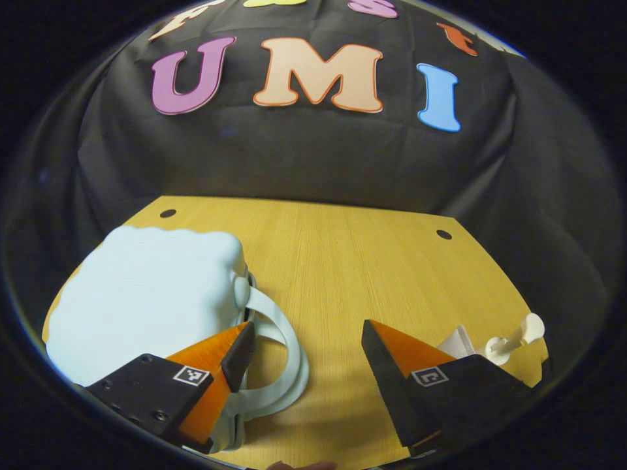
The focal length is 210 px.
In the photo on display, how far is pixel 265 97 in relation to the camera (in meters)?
0.425

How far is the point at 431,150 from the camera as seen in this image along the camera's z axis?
0.532 m

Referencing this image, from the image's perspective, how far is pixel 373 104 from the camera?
0.448 m

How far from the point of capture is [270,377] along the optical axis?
195 mm

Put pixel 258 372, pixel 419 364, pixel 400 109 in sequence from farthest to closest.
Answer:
pixel 400 109, pixel 258 372, pixel 419 364

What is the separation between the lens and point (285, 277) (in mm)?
363

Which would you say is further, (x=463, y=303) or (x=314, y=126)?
(x=314, y=126)

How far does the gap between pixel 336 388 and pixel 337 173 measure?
22.73 inches

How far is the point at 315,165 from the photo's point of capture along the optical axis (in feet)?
1.865

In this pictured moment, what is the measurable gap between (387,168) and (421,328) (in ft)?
1.647

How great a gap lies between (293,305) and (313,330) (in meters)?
0.059

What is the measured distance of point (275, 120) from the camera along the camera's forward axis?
474mm

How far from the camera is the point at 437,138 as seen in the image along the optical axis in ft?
1.651

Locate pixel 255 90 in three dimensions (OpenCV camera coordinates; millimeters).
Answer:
(-151, -432, 407)

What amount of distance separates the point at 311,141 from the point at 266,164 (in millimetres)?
149

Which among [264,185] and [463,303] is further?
[264,185]

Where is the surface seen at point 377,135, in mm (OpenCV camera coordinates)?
(182, -320, 510)
